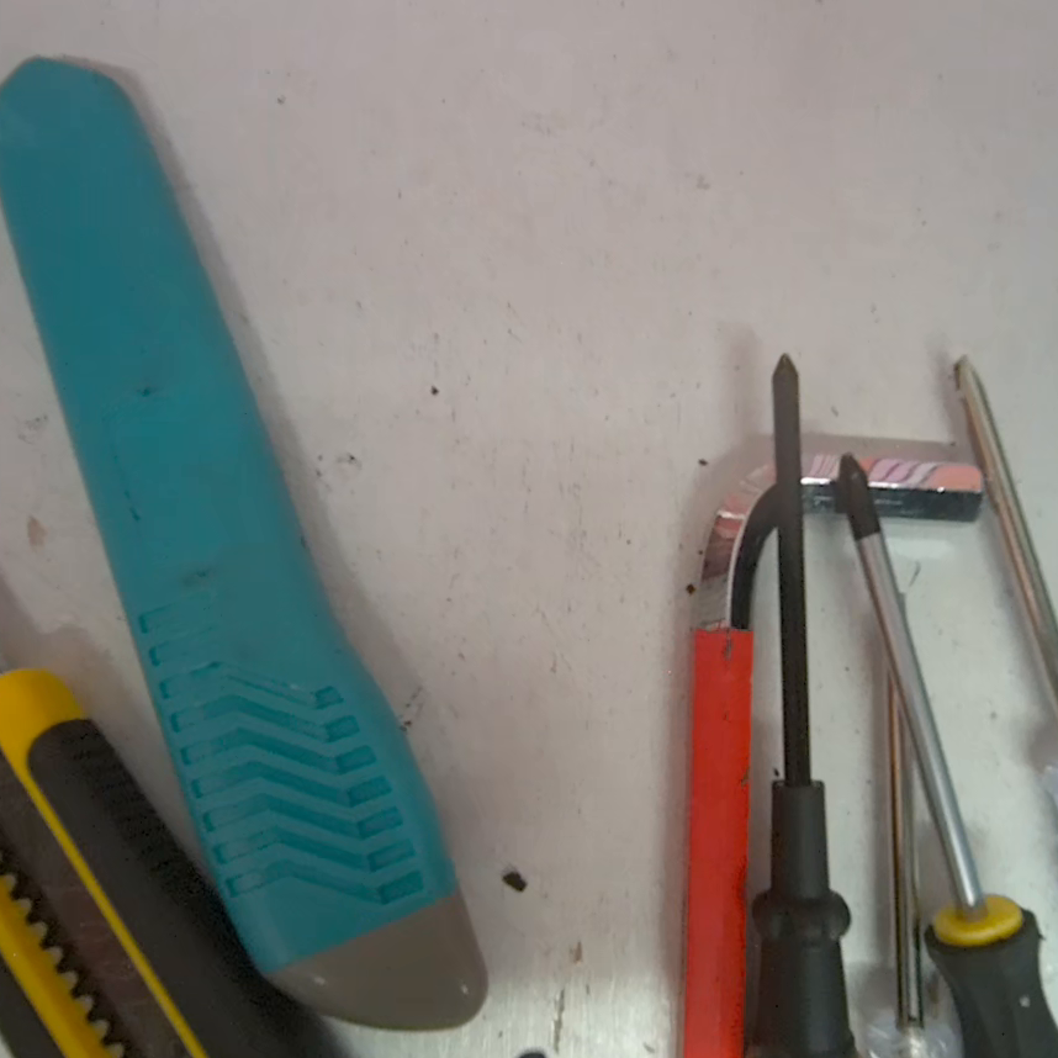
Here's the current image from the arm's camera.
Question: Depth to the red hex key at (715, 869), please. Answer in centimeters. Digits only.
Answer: 13.8

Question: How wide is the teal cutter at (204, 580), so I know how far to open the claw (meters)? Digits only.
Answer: 0.029

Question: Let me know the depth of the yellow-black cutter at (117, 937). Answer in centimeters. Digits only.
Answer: 13.2

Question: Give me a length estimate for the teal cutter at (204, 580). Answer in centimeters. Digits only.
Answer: 15.7

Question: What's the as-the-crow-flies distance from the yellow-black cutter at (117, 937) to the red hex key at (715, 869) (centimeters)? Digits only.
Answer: 9.7

